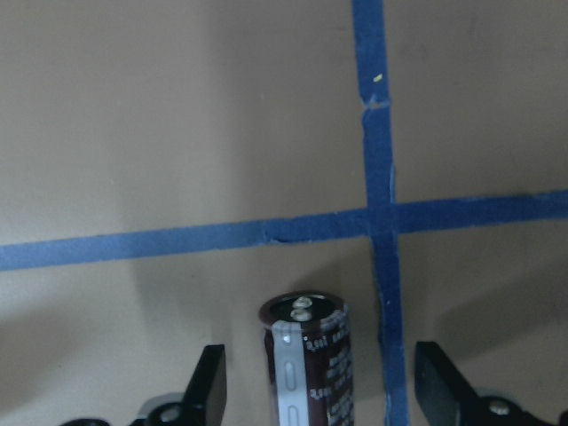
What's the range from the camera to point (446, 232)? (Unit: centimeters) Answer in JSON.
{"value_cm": 14.6}

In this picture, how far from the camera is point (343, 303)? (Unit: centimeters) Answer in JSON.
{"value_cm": 13.9}

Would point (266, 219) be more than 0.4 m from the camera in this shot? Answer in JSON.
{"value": false}

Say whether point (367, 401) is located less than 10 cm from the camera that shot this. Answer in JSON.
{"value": false}

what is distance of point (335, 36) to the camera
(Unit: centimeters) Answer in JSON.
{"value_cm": 13.5}

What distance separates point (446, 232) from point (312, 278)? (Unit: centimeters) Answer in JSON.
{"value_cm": 5.1}

